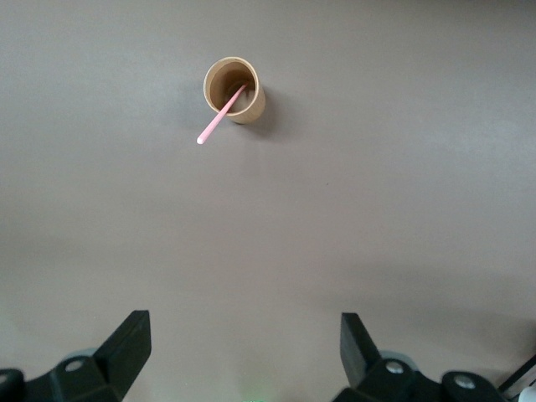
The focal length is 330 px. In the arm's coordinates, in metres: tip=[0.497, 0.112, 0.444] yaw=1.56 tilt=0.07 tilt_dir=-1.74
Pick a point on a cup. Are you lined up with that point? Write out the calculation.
Cup: at (229, 73)
Spot straight below the gripper: (279, 209)
Gap right in the picture ≈ -0.074 m
Gap up in the picture ≈ 0.228 m
Picture right, in the arm's axes = (cos(yaw), sin(yaw)) = (cos(1.56), sin(1.56)) = (0.011, 1.000)
Picture up, in the arm's axes = (-sin(yaw), cos(yaw)) = (-1.000, 0.011)
Move = gap right * picture right + gap up * picture up = -0.074 * (0.011, 1.000) + 0.228 * (-1.000, 0.011) = (-0.229, -0.071) m
Target = tip + move = (0.497, 0.112) + (-0.229, -0.071) = (0.268, 0.041) m
Length of the move = sqrt((-0.229)^2 + (-0.071)^2) = 0.240 m
Lined up (within 0.02 m)? 0.240 >= 0.02, so no
